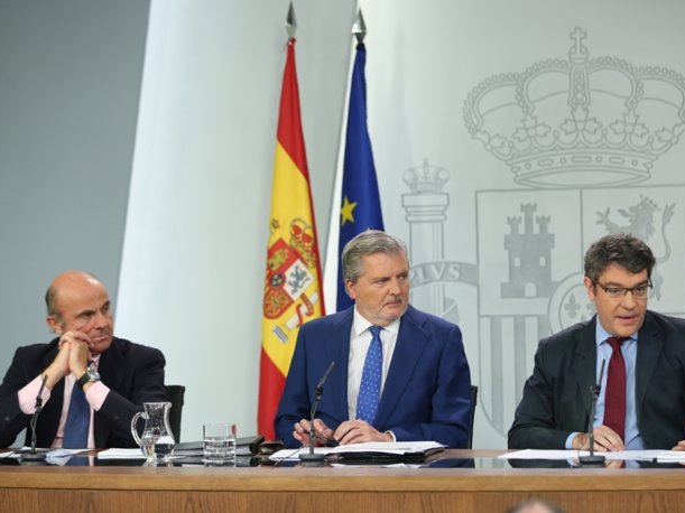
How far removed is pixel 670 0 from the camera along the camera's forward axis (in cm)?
901

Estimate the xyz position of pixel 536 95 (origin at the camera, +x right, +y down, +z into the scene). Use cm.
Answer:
(95, -79, 909)

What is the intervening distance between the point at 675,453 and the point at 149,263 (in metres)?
4.70

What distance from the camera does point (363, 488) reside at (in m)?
4.61

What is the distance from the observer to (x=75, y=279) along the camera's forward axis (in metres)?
6.53

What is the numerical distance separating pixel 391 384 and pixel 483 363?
110 inches

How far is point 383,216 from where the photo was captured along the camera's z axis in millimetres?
9352

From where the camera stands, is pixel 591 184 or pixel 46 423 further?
pixel 591 184

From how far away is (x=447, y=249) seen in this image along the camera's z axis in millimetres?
9178

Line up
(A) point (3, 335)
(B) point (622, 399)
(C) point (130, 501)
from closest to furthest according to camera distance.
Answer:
(C) point (130, 501)
(B) point (622, 399)
(A) point (3, 335)

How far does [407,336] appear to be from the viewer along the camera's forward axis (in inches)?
253

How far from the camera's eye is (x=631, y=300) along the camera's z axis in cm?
586

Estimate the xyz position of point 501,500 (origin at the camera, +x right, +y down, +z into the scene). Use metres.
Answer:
(0.39, 0.59, 4.52)

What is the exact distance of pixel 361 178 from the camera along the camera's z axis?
880 cm

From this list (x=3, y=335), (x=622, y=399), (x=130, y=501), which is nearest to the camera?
(x=130, y=501)

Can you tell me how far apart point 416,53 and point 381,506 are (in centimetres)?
500

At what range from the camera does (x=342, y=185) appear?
896cm

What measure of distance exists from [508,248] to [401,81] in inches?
40.2

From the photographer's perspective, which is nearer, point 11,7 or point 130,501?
point 130,501

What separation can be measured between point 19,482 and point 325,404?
162cm

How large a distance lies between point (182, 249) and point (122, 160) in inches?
23.2

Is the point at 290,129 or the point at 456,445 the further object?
the point at 290,129

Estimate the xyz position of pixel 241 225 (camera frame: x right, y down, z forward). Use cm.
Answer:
(-51, -15, 936)
